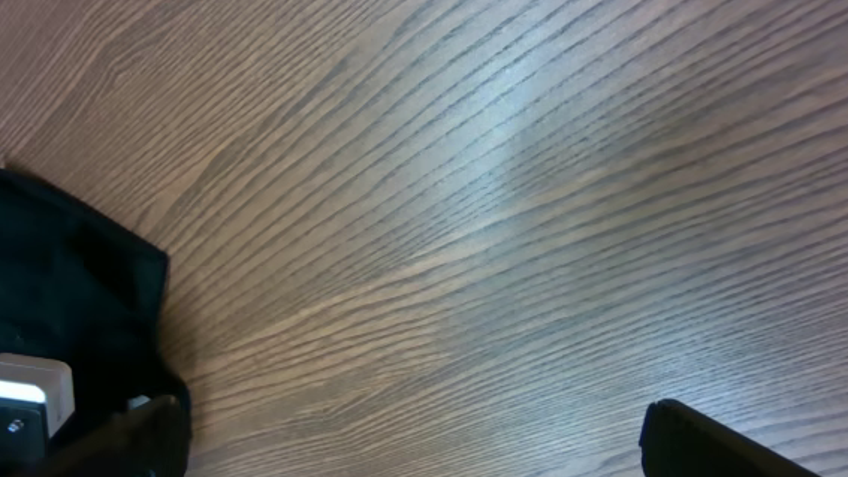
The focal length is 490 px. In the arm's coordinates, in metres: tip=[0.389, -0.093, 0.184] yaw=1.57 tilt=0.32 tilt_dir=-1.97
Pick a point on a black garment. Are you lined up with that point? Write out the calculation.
Black garment: at (57, 280)
Where the gripper would land: (518, 209)
Error right in the picture ≈ -0.364 m
Error up in the picture ≈ -0.084 m
Picture right, in the arm's axes = (cos(yaw), sin(yaw)) = (cos(1.57), sin(1.57)) = (0.001, 1.000)
Picture up, in the arm's axes = (-sin(yaw), cos(yaw)) = (-1.000, 0.001)
Move = error right × picture right + error up × picture up = -0.364 × (0.001, 1.000) + (-0.084) × (-1.000, 0.001) = (0.084, -0.364) m
New position = tip + move = (0.389, -0.093) + (0.084, -0.364) = (0.473, -0.457) m
Length of the move = √(0.084² + (-0.364)²) = 0.374 m
Lined up (within 0.02 m)? 0.374 ≥ 0.02, so no
